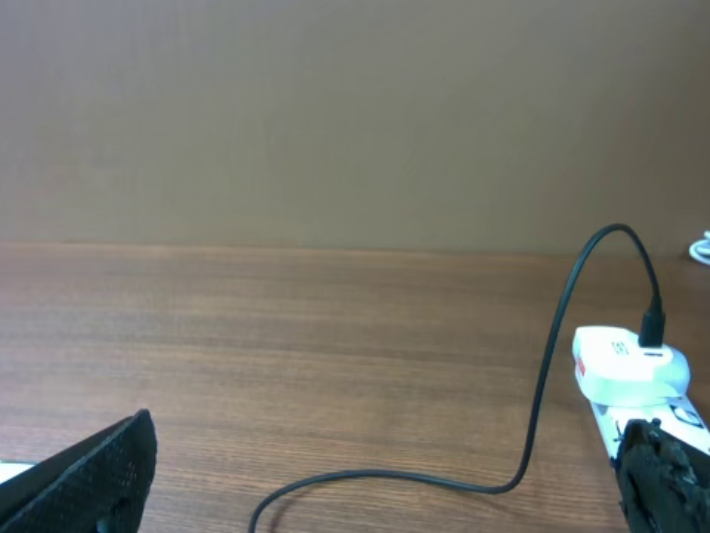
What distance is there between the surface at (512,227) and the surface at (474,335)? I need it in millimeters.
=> The distance of the surface at (512,227) from the surface at (474,335) is about 213 millimeters.
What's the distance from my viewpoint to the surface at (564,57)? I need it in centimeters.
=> In camera coordinates, the surface at (564,57) has a depth of 51.4 centimeters.
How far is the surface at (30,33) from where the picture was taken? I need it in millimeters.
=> Seen from the camera, the surface at (30,33) lies at a depth of 601 millimeters.
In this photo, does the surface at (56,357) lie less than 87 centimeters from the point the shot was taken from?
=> Yep.
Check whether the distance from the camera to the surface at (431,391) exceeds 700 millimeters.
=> Nope.
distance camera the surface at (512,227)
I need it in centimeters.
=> From where the picture was taken, the surface at (512,227) is about 60.9 centimeters away.
